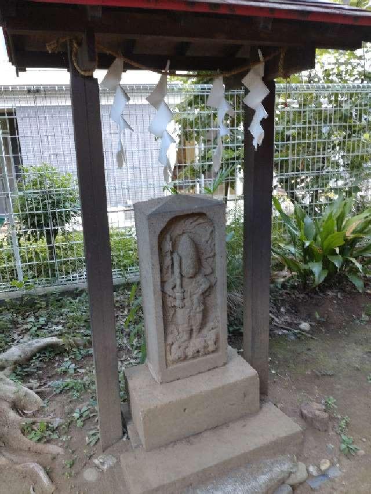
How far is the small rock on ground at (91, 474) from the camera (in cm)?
222.7
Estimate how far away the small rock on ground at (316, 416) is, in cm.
254.1
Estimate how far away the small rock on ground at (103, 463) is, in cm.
231.1
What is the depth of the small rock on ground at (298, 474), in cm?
218.9
